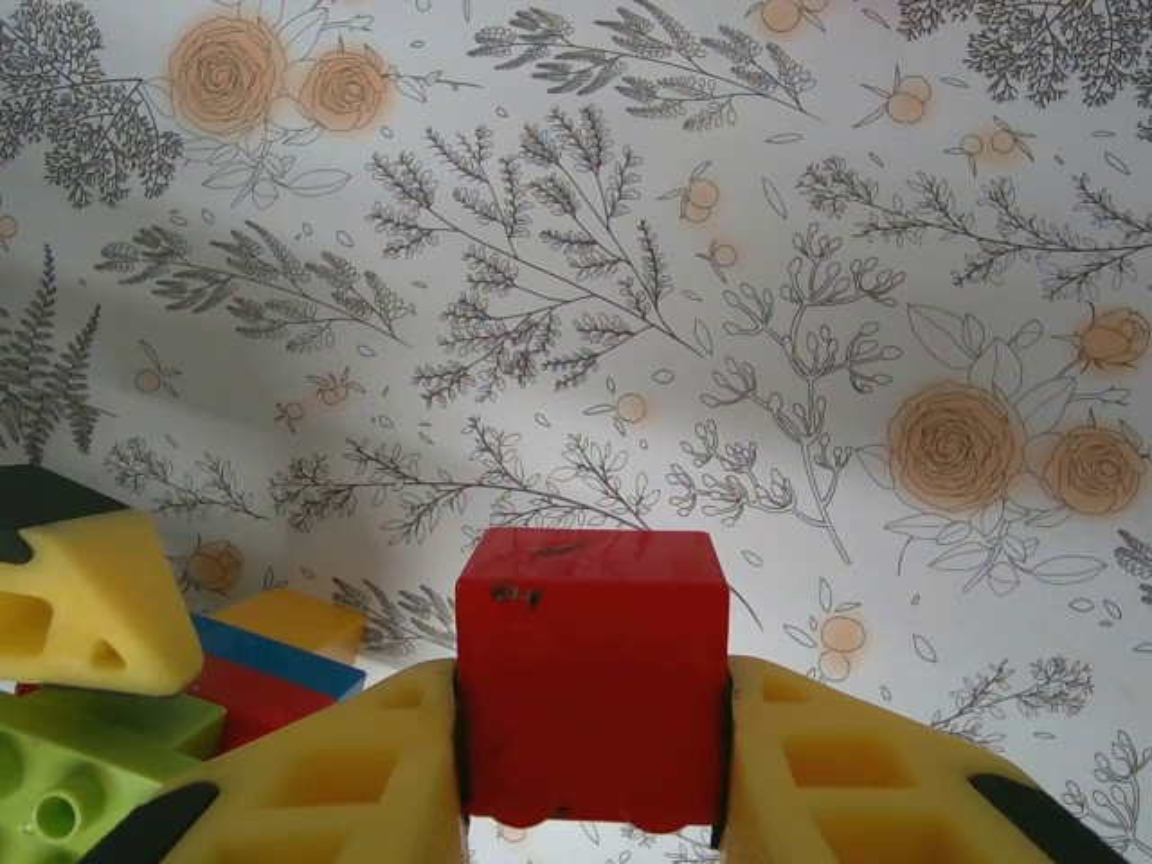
### Quick check: width of the small red lego brick @ (594, 630)? Answer in a sentence.
The small red lego brick @ (594, 630) is approximately 3.1 cm in width.

### Which is farther out, the small red lego brick @ (594, 630) or the green brick @ (74, 773)? Answer in a sentence.
In terms of distance to the camera, between the small red lego brick @ (594, 630) and the green brick @ (74, 773) the larger belongs to the green brick.

### Give the 3D distance separating the small red lego brick @ (594, 630) and the green brick @ (74, 773). Answer in a sentence.
The actual distance between the small red lego brick @ (594, 630) and the green brick @ (74, 773) is close to 11.7 cm.

